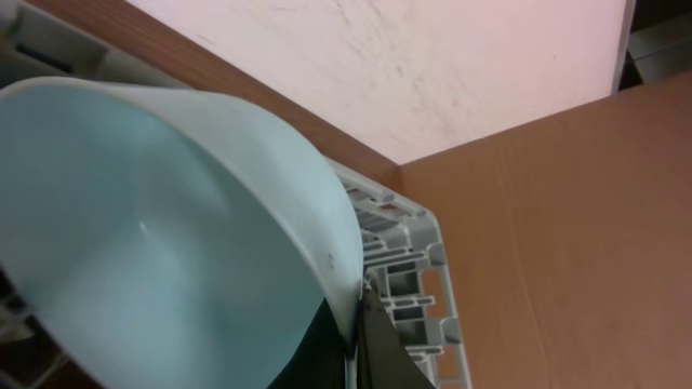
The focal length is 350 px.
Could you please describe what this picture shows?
A black gripper is at the rim of a light blue bowl, with a grey slotted rack and a brown surface behind it.
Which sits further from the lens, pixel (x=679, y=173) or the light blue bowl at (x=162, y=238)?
pixel (x=679, y=173)
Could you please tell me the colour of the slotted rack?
Light grey
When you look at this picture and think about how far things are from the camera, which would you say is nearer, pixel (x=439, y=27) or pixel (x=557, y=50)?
pixel (x=439, y=27)
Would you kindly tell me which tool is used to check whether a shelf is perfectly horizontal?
A spirit level
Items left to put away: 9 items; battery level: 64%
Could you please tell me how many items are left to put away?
There are 9 items left to put away.
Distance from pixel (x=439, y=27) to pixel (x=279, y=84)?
roughly 7.4 inches
